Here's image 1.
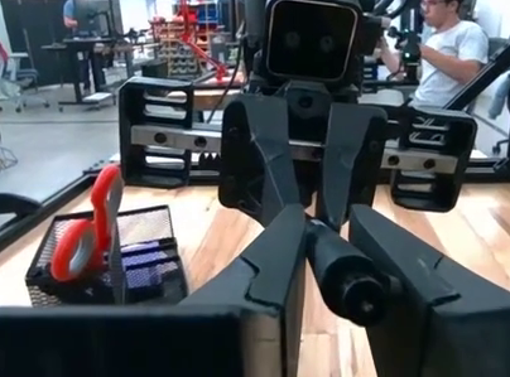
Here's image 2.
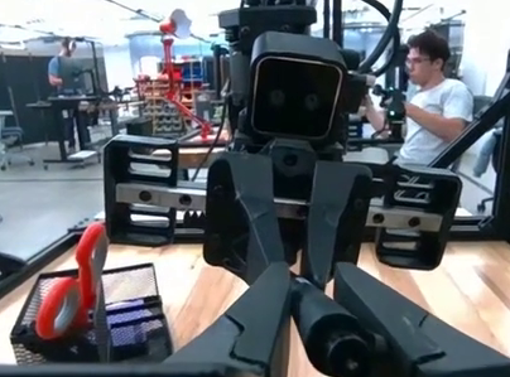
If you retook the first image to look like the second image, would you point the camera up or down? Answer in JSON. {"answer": "up"}
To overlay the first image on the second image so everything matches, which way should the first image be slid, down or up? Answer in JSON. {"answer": "down"}
